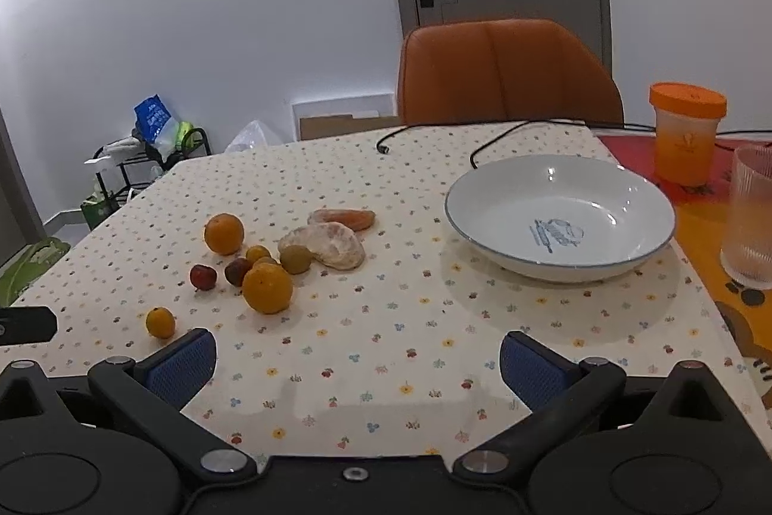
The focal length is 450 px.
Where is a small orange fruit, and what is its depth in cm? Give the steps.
Pixel: (225, 229)
Edges: (224, 213), (224, 254)
Size in pixels = 254 - 213 = 41 px
Physical size ≈ 4.1 cm
Distance from the camera = focal length × physical size / size in pixels = 450 × 4.1 / 41 = 45.0 cm
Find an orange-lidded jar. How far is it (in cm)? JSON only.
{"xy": [688, 111], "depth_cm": 37.5}
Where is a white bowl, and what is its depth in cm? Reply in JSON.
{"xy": [556, 219], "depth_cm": 39.1}
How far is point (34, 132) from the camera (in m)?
2.254
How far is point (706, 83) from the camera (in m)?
0.892
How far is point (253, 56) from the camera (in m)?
1.861
